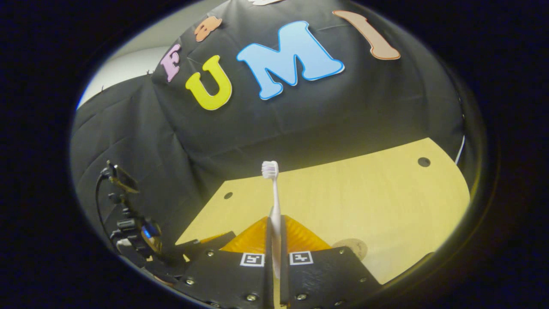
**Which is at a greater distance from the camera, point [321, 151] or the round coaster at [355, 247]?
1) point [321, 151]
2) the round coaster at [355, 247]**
1

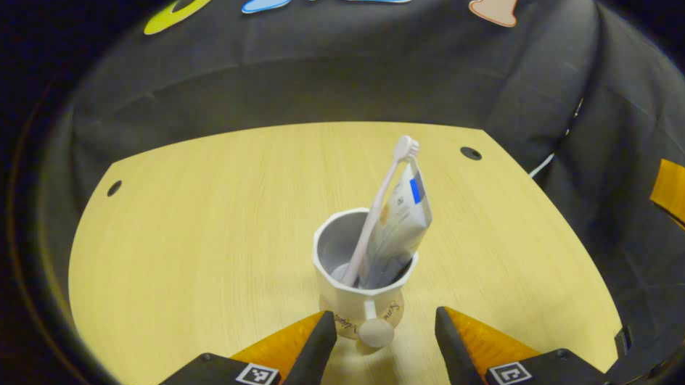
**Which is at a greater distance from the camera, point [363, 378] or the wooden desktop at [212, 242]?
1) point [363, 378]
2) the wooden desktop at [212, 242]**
2

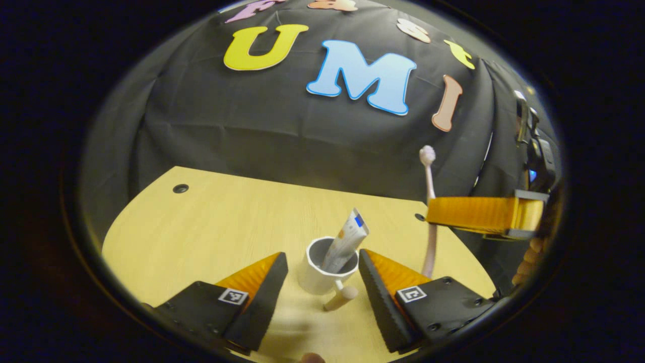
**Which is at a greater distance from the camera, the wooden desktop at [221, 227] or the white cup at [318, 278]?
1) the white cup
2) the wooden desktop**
2

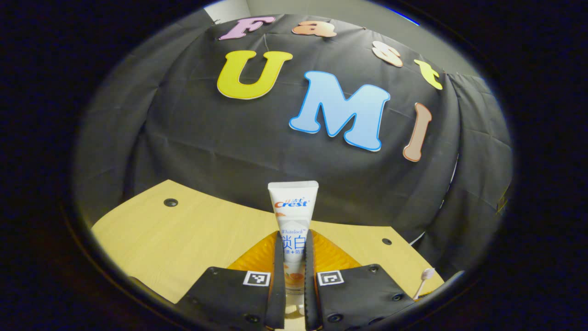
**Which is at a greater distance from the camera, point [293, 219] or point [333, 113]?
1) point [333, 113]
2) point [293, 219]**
1

